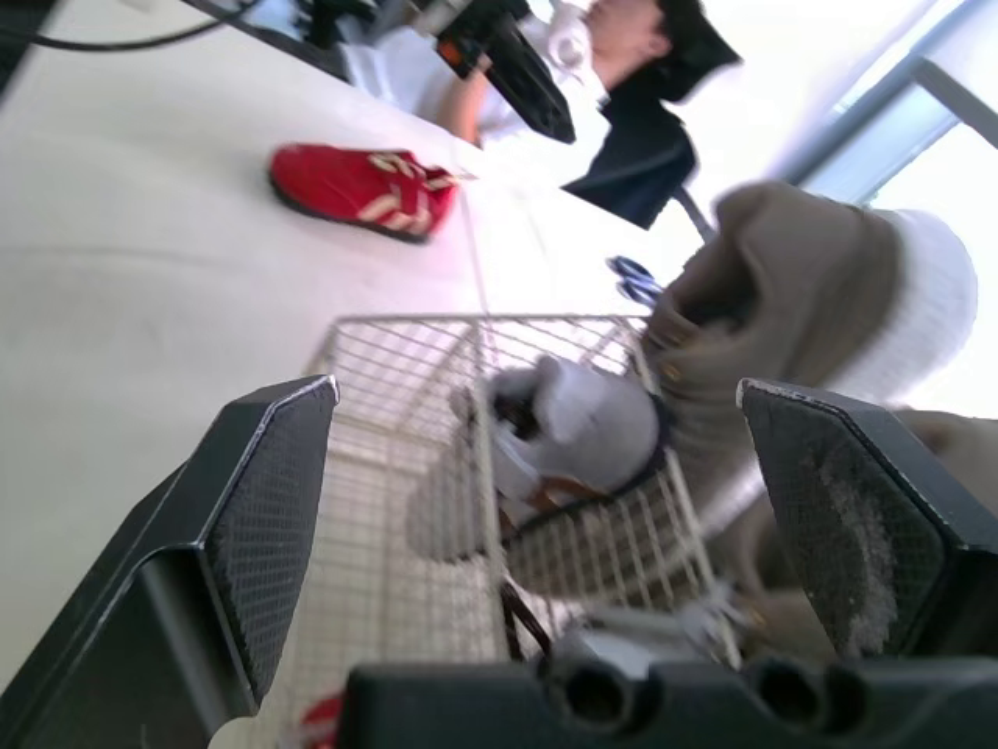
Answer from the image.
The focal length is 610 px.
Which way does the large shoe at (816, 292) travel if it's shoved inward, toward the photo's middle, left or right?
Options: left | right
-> left
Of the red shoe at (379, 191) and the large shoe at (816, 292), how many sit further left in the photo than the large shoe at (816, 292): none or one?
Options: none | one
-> one
